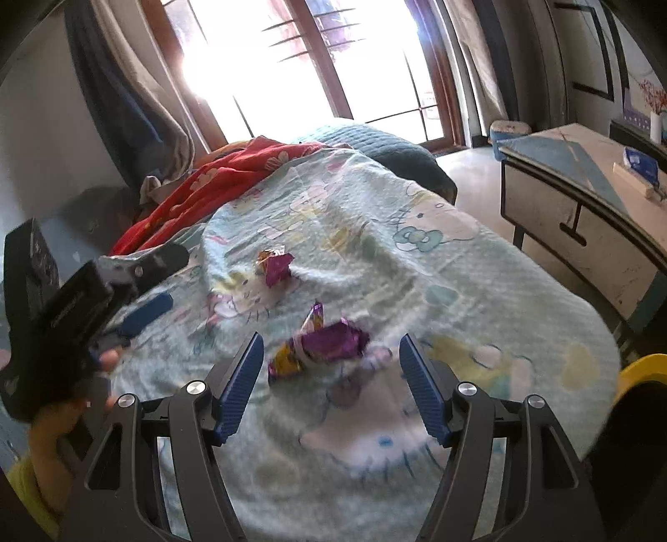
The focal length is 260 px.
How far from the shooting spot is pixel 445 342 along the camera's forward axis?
13.9cm

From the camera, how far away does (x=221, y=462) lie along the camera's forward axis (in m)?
0.124

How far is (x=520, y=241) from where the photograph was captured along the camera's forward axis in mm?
751

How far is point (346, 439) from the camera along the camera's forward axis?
4.70 inches

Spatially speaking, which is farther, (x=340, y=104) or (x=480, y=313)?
(x=340, y=104)

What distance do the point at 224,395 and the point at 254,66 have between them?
5.704ft

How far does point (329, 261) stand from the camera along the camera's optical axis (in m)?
0.240

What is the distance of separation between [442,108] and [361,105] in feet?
2.072

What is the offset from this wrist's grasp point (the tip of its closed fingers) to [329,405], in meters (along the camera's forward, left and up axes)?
(0.010, 0.002, -0.042)

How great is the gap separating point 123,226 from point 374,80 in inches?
73.02

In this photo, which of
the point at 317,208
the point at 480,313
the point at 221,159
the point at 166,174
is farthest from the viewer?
the point at 166,174

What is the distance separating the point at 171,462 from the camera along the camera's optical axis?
5.02 inches

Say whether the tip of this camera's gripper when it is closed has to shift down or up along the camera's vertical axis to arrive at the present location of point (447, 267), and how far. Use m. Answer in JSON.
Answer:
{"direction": "up", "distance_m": 0.041}

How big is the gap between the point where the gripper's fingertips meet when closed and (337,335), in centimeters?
1.2

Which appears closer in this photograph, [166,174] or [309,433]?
[309,433]

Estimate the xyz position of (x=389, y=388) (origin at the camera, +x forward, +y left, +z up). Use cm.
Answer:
(13.2, -3.2, -6.5)

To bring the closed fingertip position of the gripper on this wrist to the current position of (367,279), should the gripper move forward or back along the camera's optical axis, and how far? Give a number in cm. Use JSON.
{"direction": "forward", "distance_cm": 7.4}

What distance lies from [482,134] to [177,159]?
77.88 inches

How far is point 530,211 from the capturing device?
1.983ft

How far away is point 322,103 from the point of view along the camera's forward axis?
1390mm

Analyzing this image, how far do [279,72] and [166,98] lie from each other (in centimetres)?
69.8

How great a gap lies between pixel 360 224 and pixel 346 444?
0.188 metres

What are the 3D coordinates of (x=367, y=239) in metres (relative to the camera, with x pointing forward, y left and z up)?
(0.224, -0.031, 0.031)

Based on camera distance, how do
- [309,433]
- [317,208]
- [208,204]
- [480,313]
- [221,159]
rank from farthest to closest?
1. [221,159]
2. [208,204]
3. [317,208]
4. [480,313]
5. [309,433]

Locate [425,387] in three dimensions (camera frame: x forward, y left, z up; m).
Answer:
(0.081, -0.034, -0.041)

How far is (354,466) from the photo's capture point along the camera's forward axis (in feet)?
0.344
